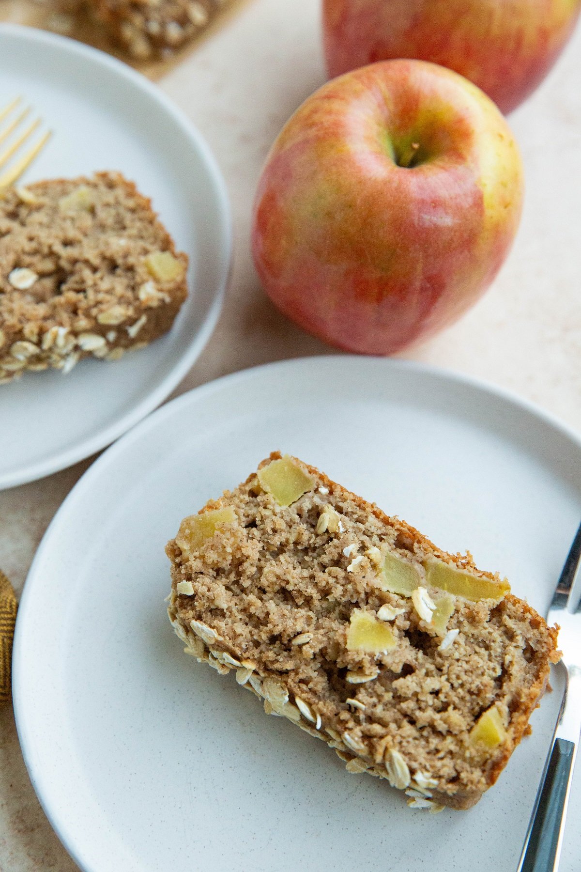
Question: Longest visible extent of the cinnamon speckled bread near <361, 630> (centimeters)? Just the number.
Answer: 9.9

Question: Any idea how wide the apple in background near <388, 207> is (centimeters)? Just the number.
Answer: 8.0

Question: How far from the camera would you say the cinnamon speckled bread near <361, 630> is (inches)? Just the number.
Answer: 11.3

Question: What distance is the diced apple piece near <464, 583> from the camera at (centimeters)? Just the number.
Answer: 29.7

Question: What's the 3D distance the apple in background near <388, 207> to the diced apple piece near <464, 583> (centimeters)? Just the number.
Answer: 10.0

